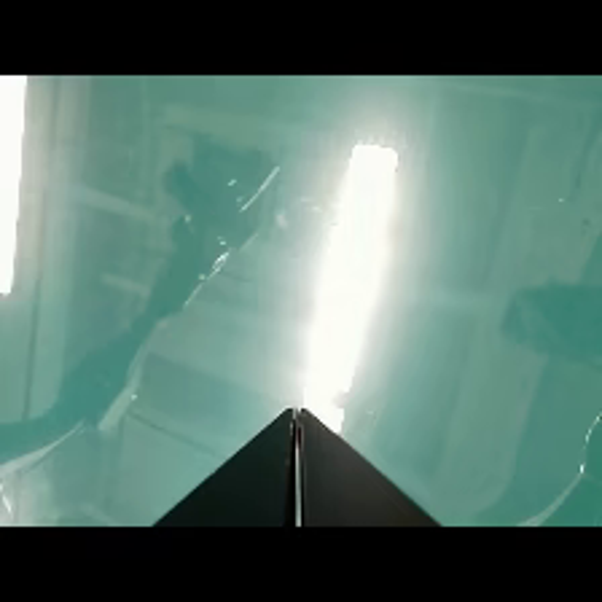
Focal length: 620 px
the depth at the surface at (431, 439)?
From where the picture was taken, the surface at (431, 439) is about 33.5 cm away.

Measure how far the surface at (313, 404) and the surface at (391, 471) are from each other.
Straight-line distance, the surface at (313, 404) to the surface at (391, 471): 5.8 cm.

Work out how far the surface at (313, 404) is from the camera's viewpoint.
The z-distance from the camera to the surface at (313, 404) is 36.4 cm.

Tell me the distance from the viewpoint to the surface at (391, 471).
From the viewpoint of this photo, the surface at (391, 471) is 34.8 cm away.

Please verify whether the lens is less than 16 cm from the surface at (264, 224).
No

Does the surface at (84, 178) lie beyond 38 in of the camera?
No

